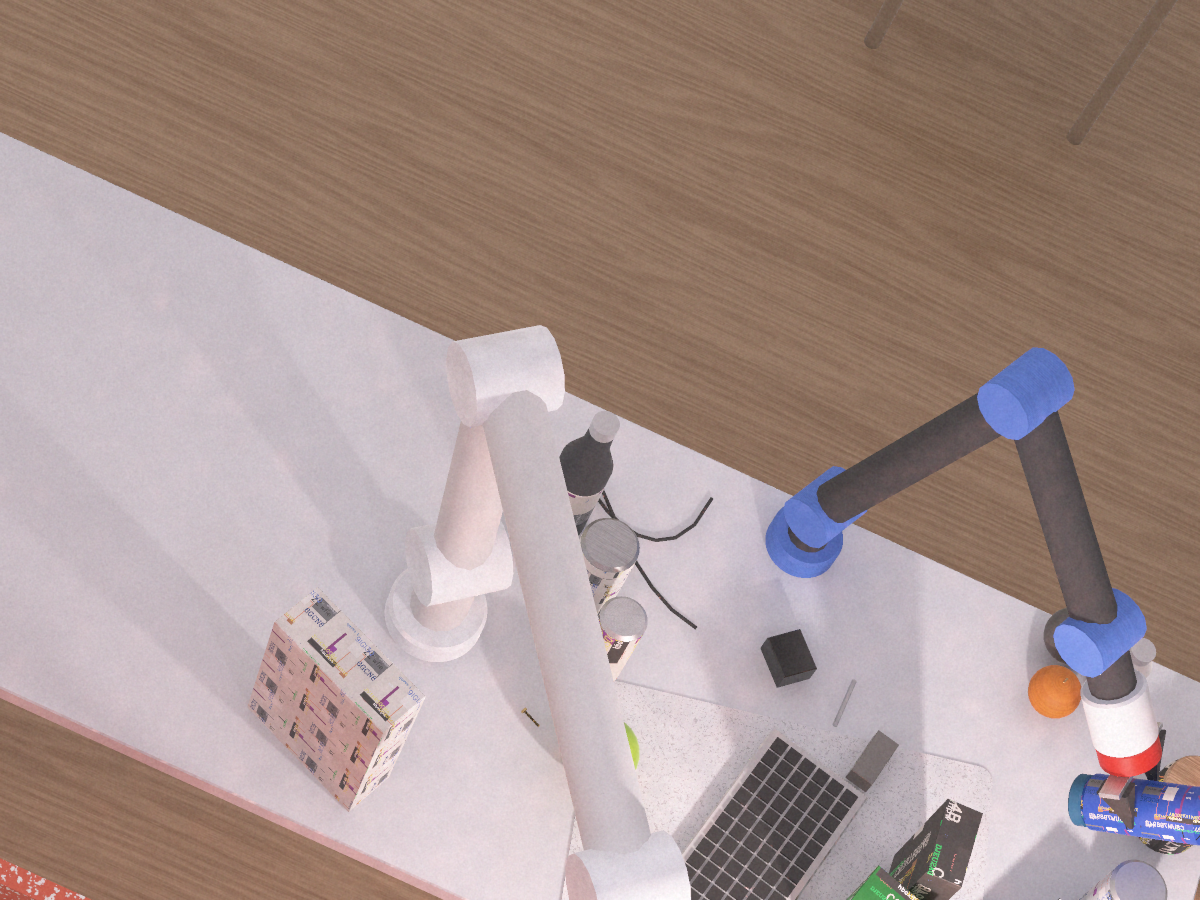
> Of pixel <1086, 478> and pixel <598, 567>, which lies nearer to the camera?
pixel <598, 567>
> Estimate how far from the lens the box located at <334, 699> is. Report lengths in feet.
9.4 ft
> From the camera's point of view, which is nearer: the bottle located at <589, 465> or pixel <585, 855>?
pixel <585, 855>
